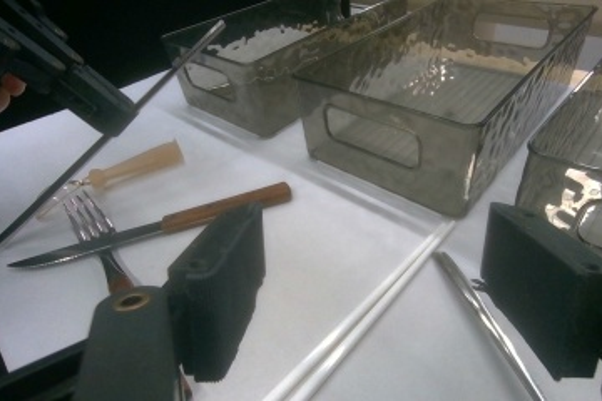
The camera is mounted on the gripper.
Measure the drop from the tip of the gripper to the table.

About 10.7 cm

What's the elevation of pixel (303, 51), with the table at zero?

About 6.7 cm

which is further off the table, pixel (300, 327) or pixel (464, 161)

Pixel (464, 161)

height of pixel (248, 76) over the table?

About 6.5 cm

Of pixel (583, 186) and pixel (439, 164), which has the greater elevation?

Pixel (583, 186)

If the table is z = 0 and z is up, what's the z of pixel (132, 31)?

About 4.8 cm

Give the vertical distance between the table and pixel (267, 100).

About 3.7 cm

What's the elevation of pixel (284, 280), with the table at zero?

About 0.0 cm

